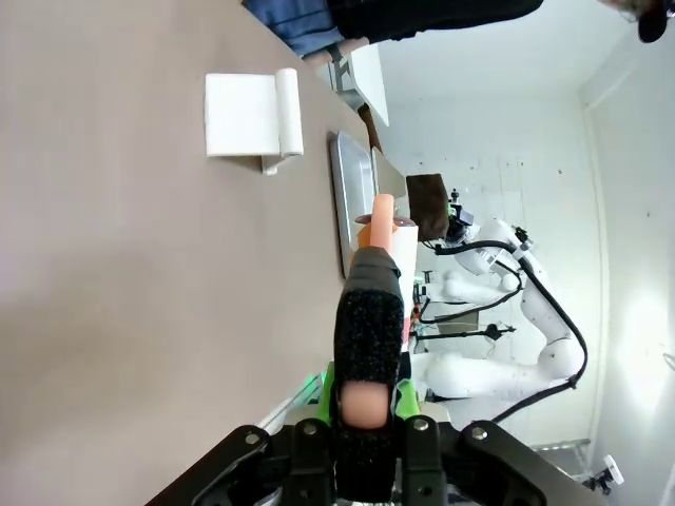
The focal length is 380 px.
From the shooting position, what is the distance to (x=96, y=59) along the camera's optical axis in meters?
0.247

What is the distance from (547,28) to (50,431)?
3277mm

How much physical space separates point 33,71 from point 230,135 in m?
0.243

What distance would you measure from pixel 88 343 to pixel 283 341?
1.071 ft

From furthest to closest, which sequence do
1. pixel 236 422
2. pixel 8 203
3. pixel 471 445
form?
pixel 236 422 → pixel 8 203 → pixel 471 445

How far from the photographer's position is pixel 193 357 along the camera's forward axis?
1.164ft

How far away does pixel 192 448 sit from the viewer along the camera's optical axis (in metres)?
0.329

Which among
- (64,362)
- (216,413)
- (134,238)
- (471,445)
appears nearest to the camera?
(471,445)

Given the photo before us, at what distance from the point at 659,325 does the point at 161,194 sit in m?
3.152

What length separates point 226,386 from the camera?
1.315 feet

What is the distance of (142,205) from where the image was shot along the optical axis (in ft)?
1.008

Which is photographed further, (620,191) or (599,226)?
(599,226)

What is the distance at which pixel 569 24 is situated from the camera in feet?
6.828

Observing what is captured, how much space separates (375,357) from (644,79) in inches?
122.75

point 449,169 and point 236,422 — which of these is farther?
point 449,169

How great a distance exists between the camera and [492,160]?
12.257ft

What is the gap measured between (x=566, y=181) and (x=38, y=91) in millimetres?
4237

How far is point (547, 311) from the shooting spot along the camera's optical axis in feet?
3.165

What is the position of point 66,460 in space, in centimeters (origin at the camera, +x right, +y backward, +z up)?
(-19.2, -19.5, -14.3)

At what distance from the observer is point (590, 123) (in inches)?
127.52

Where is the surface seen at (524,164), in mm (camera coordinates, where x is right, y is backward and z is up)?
(1965, -3616, 982)

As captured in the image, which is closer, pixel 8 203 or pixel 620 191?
pixel 8 203

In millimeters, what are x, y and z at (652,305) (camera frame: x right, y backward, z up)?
(2433, -2231, -361)
